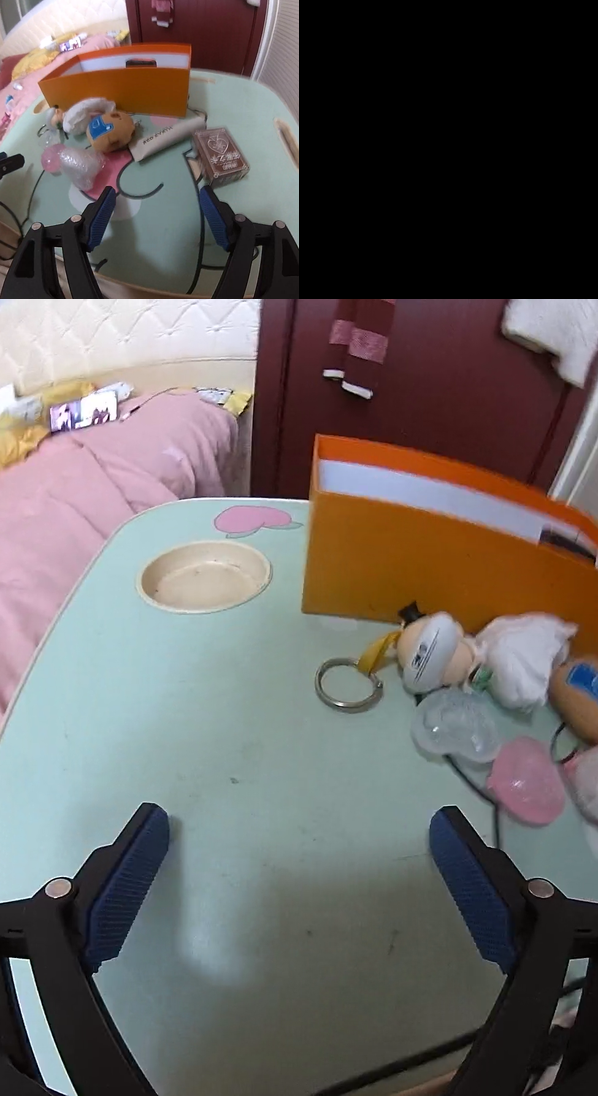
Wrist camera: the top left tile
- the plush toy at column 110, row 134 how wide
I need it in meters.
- 0.049 m
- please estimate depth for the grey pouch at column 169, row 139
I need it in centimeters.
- 14.8 cm
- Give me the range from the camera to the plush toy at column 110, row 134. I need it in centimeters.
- 13.5 cm
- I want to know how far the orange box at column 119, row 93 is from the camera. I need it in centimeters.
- 17.0 cm
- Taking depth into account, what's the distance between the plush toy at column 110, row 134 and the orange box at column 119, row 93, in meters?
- 0.065 m
